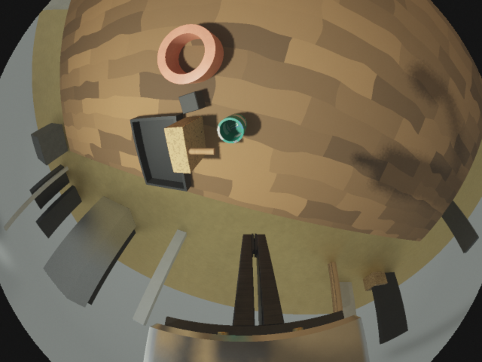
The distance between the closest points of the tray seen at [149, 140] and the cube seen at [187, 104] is 2 centimeters.
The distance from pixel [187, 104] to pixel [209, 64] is 8 centimeters.
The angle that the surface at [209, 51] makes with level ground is 0 deg.
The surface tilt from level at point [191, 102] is 0 deg.
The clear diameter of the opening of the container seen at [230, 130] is 4 centimeters.
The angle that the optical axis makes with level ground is 55 deg.
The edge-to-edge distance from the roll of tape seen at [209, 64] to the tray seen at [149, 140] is 7 centimeters.
